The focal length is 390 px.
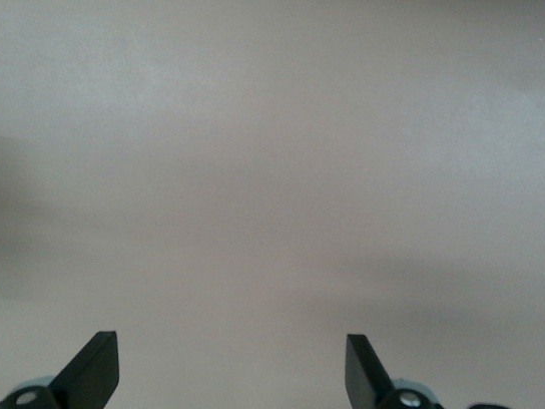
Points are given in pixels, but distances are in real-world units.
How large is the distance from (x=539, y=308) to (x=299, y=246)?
1.257ft

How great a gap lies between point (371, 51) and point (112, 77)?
375mm

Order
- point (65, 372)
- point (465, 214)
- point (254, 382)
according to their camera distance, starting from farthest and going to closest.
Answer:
1. point (254, 382)
2. point (465, 214)
3. point (65, 372)

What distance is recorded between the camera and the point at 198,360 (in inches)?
24.29

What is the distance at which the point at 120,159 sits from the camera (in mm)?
573

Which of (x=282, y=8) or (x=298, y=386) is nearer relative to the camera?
(x=282, y=8)

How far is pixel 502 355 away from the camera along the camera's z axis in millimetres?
614

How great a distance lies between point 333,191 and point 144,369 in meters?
0.413

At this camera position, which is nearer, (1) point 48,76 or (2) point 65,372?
(2) point 65,372

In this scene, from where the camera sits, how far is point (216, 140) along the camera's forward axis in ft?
1.866

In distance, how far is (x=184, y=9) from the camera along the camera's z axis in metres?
0.543

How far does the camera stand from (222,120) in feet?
1.853

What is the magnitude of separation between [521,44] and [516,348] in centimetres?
45.5

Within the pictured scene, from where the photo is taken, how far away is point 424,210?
22.91 inches

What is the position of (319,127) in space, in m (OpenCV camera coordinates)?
(0.067, -0.112, 0.566)

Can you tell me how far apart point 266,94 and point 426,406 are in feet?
1.658

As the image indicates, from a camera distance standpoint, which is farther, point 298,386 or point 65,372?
point 298,386

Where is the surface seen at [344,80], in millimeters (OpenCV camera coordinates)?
(102, -177, 556)

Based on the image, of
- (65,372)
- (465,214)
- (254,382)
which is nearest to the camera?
(65,372)

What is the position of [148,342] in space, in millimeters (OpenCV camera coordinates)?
(-198, 220, 613)

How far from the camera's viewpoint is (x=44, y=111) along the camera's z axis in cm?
56.4

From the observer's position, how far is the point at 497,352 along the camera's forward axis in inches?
24.13
